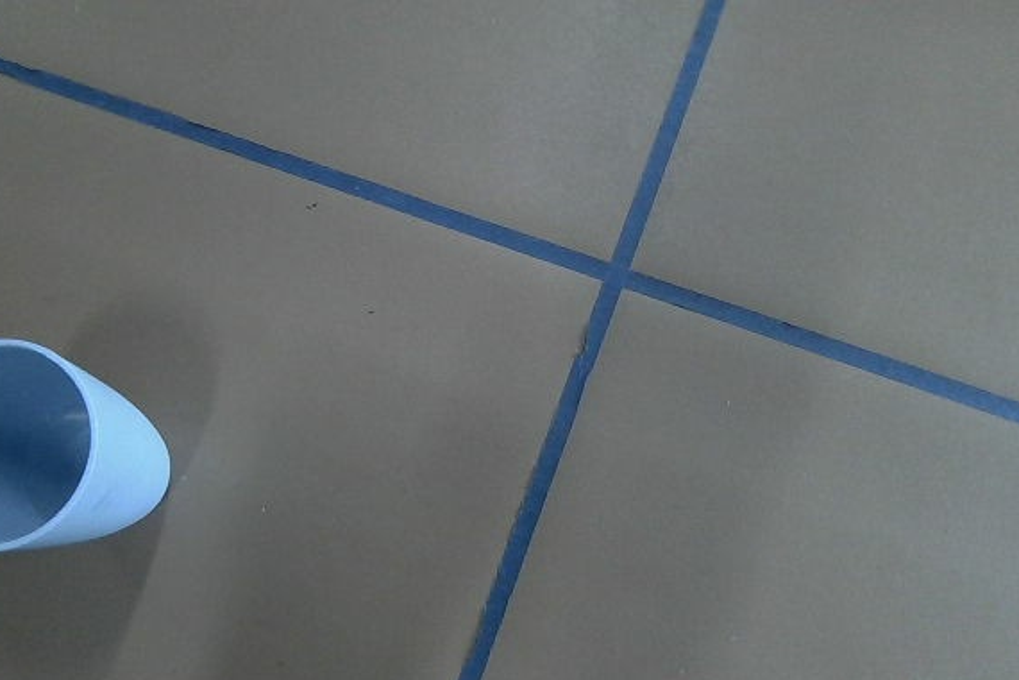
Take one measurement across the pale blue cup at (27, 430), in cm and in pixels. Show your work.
Actual span: about 7.9 cm
Opposite edges: (18, 341), (39, 546)
Apparent span = sqrt((39 - 18)^2 + (546 - 341)^2) = 206 px
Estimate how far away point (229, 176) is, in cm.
43.1
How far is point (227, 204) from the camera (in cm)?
42.9
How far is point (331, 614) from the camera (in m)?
0.395
